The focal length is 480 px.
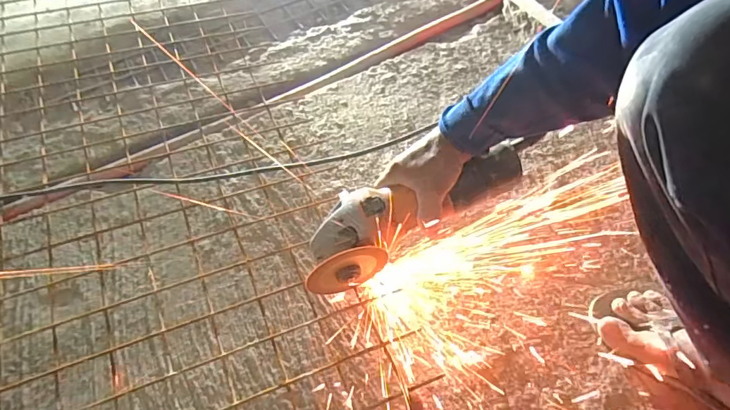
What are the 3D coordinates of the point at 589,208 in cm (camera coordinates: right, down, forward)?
(32.3, 0.6, 68.6)

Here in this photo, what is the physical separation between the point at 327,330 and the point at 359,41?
1.858 ft

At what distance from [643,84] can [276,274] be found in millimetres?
483

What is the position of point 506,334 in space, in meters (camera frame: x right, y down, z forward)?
(0.175, 0.159, 0.588)

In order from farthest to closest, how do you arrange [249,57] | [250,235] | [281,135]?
[249,57] → [281,135] → [250,235]

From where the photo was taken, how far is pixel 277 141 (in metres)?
0.782

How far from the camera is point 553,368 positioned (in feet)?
1.851

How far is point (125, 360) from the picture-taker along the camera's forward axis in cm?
58.5

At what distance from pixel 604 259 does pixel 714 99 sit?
393mm

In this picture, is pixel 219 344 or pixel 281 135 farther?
pixel 281 135

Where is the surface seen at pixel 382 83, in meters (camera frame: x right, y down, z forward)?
(0.031, -0.217, 0.852)

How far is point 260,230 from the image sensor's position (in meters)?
0.691

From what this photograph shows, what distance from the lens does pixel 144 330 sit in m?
0.612

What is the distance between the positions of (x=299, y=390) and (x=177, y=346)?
0.544ft

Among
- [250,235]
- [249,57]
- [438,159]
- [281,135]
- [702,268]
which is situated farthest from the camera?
[249,57]

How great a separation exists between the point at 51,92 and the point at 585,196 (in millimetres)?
882

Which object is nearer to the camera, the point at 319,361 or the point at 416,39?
the point at 319,361

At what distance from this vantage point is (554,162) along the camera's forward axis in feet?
2.417

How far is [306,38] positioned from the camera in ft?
3.049

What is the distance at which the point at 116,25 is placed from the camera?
89.8 cm

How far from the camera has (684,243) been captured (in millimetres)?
364

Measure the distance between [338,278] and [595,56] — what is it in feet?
1.091

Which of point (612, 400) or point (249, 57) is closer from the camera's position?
point (612, 400)
